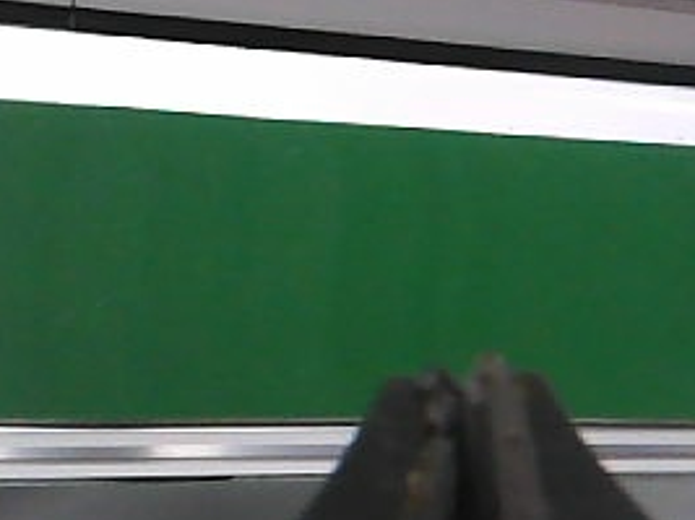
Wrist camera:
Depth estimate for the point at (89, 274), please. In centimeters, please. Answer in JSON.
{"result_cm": 40.2}
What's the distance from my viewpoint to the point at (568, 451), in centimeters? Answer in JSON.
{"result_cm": 10.0}
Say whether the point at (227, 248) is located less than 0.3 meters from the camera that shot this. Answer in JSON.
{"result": false}
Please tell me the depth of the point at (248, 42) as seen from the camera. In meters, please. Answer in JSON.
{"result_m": 0.652}
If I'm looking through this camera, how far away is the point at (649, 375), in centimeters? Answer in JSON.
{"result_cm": 40.7}
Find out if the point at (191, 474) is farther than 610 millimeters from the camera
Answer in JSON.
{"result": false}
